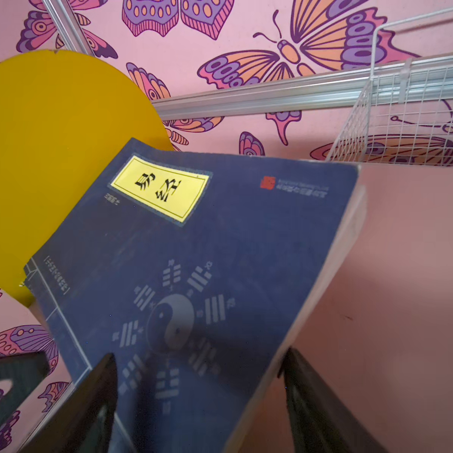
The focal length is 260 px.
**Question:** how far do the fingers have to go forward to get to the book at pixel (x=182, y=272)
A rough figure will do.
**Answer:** Roughly 0.03 m

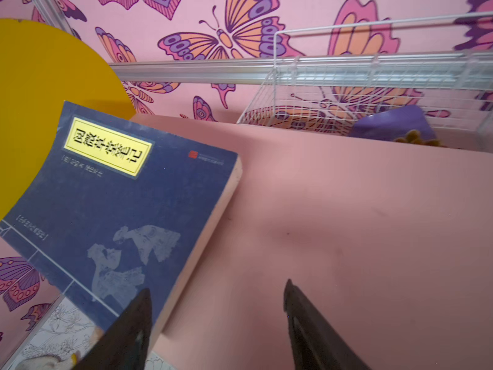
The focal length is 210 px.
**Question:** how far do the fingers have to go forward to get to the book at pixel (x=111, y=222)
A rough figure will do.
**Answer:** Roughly 0.07 m

